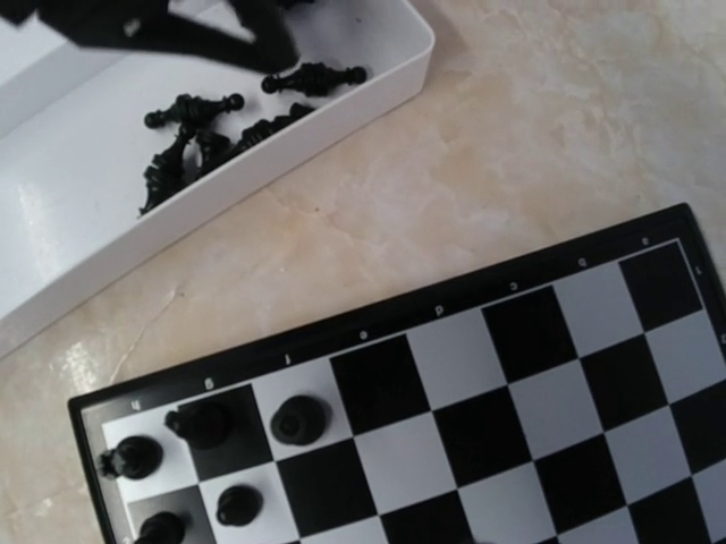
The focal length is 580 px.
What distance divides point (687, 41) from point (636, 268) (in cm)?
14.2

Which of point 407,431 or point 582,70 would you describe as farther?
point 582,70

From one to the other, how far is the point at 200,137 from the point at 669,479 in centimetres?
24.7

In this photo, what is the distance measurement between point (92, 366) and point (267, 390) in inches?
3.29

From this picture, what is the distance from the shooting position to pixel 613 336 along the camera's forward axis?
0.736ft

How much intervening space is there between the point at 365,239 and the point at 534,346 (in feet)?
0.276

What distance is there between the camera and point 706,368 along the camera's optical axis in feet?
0.726

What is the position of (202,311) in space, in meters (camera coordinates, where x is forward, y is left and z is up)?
(0.244, 0.067, -0.017)

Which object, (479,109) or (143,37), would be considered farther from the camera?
(479,109)

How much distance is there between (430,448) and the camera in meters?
0.215

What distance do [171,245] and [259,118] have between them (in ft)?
0.230

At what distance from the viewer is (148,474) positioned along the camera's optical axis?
0.211m

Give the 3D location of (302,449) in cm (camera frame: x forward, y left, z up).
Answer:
(21.6, 2.1, -6.8)

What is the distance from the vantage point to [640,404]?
0.218m

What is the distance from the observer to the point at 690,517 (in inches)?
8.21

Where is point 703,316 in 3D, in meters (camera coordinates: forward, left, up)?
(0.226, -0.149, -0.019)

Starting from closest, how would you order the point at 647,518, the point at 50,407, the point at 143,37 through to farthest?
the point at 143,37, the point at 647,518, the point at 50,407

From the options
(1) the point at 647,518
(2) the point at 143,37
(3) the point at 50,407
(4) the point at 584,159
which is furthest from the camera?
(4) the point at 584,159

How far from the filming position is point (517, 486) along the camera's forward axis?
0.696 feet

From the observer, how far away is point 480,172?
0.842 feet

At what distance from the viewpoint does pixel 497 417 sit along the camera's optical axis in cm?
21.8

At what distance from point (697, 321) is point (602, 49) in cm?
14.3

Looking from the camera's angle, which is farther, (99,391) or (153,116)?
(153,116)
